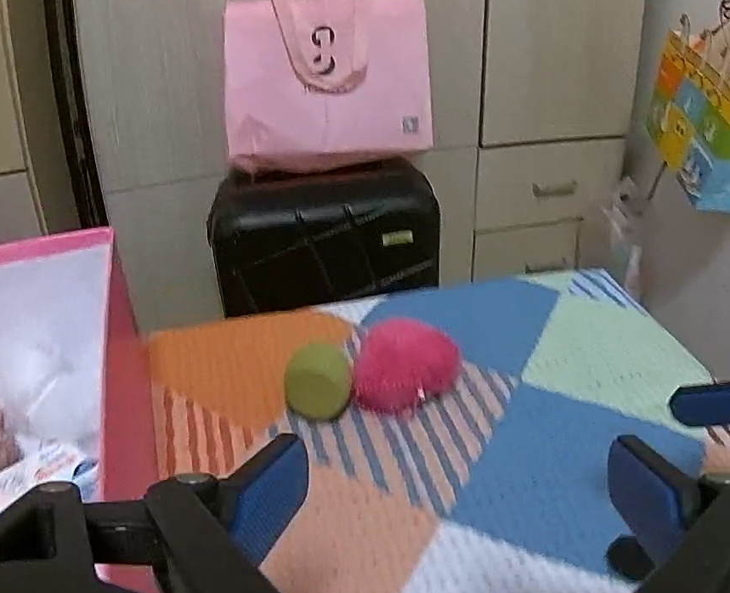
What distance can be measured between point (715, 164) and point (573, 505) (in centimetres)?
71.1

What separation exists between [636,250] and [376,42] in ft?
2.186

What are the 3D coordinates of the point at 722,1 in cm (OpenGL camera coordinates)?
(54.7, 47.2, -80.3)

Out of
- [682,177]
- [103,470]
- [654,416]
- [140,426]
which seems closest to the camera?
[103,470]

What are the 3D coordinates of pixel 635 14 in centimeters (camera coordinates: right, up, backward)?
(51.8, 56.4, -108.2)

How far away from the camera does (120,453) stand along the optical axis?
233 mm

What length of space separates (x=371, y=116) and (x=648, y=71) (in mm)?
612

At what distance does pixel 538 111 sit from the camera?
3.796ft

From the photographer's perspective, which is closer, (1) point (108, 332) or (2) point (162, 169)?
(1) point (108, 332)

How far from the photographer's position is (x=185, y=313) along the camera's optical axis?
47.61 inches

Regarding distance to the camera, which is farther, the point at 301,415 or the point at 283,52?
the point at 283,52

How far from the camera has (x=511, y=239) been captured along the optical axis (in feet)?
4.280

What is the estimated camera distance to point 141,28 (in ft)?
2.994

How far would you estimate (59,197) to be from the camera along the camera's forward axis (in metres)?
1.213

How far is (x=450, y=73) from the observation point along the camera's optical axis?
1.077 meters

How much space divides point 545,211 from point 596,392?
0.970m

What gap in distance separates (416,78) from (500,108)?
10.52 inches

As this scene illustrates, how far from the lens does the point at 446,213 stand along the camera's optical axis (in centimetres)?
123.0

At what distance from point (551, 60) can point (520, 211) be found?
322 millimetres

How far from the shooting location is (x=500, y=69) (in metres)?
1.092

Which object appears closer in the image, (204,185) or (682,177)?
(682,177)

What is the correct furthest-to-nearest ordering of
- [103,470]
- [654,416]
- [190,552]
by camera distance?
[654,416] → [103,470] → [190,552]

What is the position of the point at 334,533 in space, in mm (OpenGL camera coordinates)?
(-17, -117, -300)
